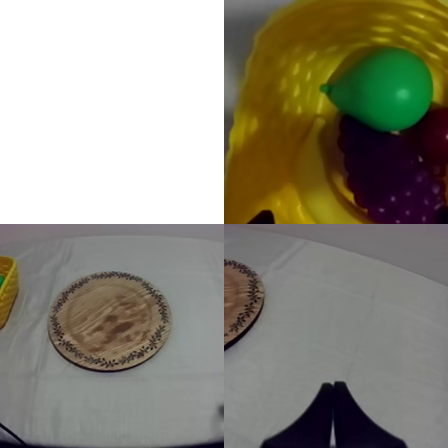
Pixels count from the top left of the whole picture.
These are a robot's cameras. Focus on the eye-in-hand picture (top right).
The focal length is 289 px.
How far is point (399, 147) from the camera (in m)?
0.223
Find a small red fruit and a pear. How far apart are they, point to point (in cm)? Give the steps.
Small red fruit: at (446, 135), depth: about 21.6 cm
Pear: at (386, 88), depth: about 19.7 cm
Gap in the image plane: about 5.9 cm
Depth gap = 21.6 - 19.7 = 1.9 cm
Straight-line distance = sqrt(gap in the image plane^2 + depth gap^2) = sqrt(5.9^2 + 1.9^2) = 6.2 cm
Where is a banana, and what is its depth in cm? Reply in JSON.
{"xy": [329, 209], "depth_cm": 23.7}
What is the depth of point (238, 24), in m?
0.252
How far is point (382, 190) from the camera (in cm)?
21.9
